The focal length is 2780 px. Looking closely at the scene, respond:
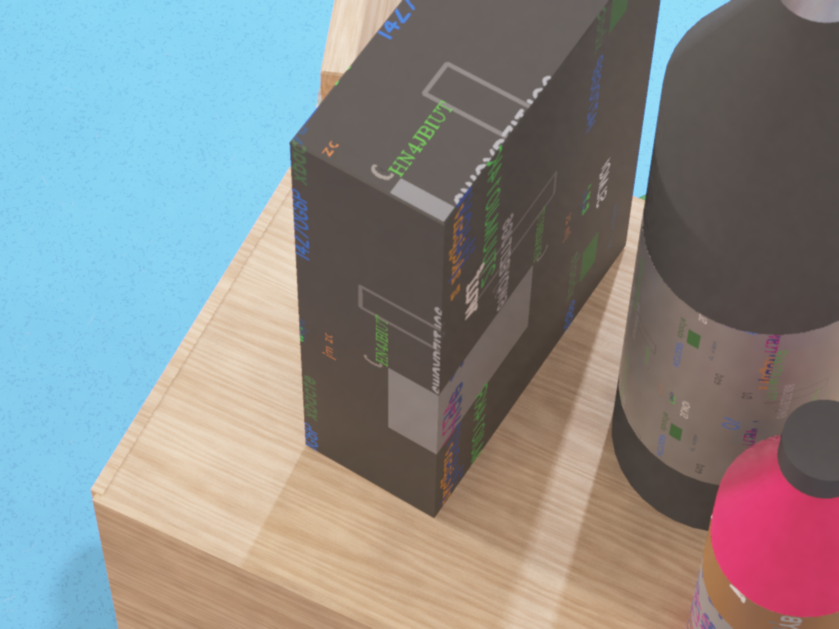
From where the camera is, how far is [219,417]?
1107 millimetres

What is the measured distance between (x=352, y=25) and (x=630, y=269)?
6.65 inches

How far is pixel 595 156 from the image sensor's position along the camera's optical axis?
1.030 metres

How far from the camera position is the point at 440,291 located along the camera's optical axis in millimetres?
936

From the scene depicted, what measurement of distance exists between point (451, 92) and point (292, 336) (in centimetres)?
22.7

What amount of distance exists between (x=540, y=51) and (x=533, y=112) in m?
0.022

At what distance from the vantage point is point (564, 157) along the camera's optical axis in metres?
0.992

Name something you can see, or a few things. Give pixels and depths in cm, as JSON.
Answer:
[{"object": "box", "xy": [459, 222], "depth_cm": 91.2}]

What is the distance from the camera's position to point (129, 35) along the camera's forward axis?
1774mm

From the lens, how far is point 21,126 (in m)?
1.737

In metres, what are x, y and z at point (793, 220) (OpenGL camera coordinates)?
(0.119, 0.030, -0.887)

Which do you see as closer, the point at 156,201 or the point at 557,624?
the point at 557,624

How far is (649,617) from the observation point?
41.93 inches

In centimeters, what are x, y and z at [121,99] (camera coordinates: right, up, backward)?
(-18.8, 13.5, -174.9)

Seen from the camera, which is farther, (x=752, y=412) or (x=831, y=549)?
(x=752, y=412)

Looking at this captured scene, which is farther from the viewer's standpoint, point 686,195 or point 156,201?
point 156,201

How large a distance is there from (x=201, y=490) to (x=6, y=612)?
1.678 ft

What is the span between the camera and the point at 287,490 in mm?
1091
